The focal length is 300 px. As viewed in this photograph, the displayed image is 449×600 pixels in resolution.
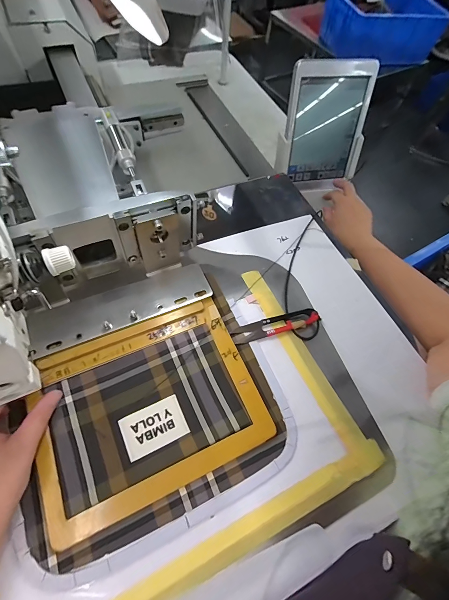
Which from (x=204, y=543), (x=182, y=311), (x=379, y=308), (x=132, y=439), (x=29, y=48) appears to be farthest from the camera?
(x=29, y=48)

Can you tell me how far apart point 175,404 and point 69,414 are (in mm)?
103

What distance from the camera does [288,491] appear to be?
11.10 inches

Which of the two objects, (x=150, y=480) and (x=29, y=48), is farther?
(x=29, y=48)

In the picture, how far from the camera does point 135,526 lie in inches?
10.28

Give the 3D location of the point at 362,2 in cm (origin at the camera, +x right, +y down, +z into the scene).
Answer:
(63.5, -136.5, 139.4)

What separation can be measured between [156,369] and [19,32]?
57.1cm

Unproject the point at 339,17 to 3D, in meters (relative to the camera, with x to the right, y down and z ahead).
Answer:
(0.513, -1.255, 1.350)

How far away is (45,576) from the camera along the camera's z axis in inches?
9.40

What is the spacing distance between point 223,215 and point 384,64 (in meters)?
1.63

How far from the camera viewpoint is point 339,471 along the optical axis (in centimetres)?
29.3

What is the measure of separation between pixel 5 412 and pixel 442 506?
1.360 feet

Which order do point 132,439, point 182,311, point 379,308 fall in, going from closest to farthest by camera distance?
point 132,439
point 182,311
point 379,308

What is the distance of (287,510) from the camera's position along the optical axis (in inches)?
10.79

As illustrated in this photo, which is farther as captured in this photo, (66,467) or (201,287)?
(201,287)

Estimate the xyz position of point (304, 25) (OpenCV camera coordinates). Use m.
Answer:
(0.447, -1.530, 1.693)

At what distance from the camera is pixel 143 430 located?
0.30m

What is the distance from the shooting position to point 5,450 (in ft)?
0.81

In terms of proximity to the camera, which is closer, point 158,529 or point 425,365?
point 158,529

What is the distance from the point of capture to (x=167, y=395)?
317 millimetres

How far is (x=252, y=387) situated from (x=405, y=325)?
22.7 cm

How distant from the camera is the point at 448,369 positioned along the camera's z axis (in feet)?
1.14
